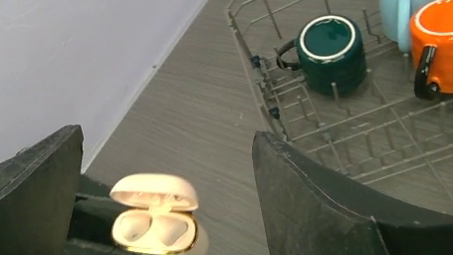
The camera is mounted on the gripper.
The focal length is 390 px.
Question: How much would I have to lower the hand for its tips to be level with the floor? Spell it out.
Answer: Forty centimetres

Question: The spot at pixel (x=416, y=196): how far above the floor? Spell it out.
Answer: Zero centimetres

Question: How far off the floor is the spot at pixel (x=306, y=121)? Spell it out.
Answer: Two centimetres

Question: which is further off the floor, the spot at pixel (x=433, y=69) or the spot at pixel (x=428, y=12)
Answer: The spot at pixel (x=428, y=12)

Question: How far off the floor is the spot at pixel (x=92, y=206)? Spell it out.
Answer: Thirty-three centimetres

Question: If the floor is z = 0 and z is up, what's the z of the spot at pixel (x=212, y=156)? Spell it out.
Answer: Zero centimetres

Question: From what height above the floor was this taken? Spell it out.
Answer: Fifty-one centimetres

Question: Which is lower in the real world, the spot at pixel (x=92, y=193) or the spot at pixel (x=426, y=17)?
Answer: The spot at pixel (x=426, y=17)

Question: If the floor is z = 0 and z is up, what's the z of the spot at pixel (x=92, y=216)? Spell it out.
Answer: Thirty-three centimetres

